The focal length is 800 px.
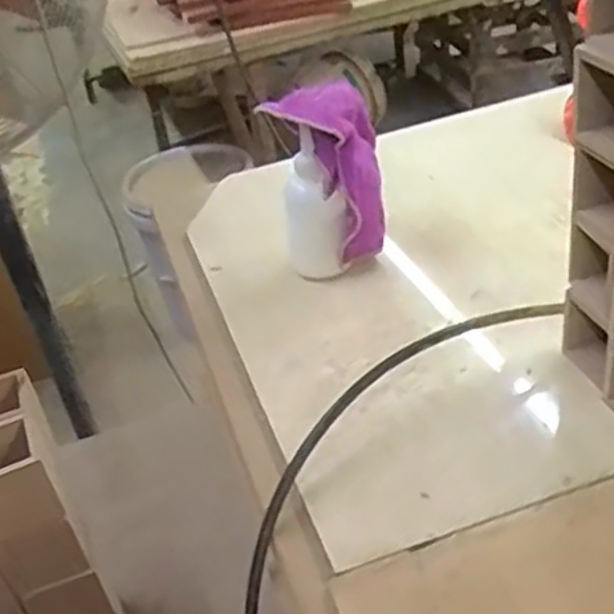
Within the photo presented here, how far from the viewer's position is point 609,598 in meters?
0.455

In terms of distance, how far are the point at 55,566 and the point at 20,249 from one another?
0.517 meters

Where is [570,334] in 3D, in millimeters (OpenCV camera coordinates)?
(205, 22, 621)

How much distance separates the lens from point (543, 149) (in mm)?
856

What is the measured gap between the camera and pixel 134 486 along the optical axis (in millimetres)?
919

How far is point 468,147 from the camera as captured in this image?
0.915 m

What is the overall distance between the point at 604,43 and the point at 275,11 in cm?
113.8

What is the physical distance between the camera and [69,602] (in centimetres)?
63.8

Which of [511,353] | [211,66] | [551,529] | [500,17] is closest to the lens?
[551,529]

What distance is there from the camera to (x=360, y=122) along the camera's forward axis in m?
0.731

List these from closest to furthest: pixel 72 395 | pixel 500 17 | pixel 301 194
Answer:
pixel 301 194, pixel 72 395, pixel 500 17

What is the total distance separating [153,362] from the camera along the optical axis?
77.55 inches

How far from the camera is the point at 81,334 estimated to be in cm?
189.6

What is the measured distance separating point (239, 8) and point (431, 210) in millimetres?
839

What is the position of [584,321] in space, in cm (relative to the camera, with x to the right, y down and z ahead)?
(21.2, 1.1, 61.4)

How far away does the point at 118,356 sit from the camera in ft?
6.415

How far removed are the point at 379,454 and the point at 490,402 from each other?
0.321 feet

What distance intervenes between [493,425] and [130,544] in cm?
48.7

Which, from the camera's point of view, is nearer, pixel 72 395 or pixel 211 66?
pixel 72 395

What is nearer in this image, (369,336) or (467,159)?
(369,336)

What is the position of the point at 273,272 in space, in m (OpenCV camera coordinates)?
(-0.033, -0.034, 0.779)

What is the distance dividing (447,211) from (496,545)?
411 millimetres

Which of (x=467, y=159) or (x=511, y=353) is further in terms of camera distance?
(x=467, y=159)
